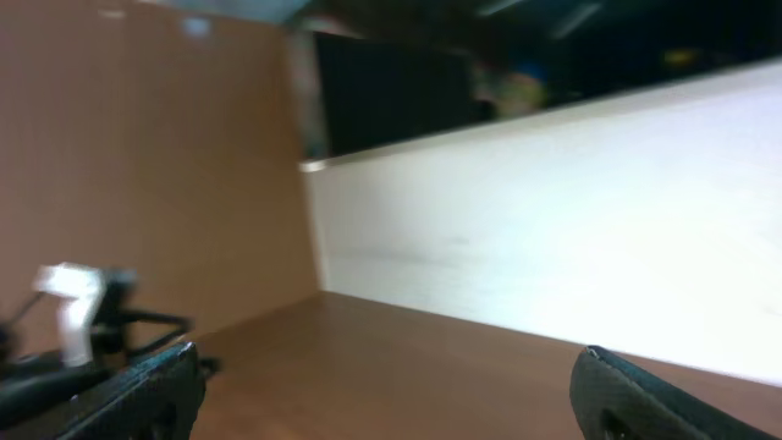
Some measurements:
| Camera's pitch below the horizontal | 7° |
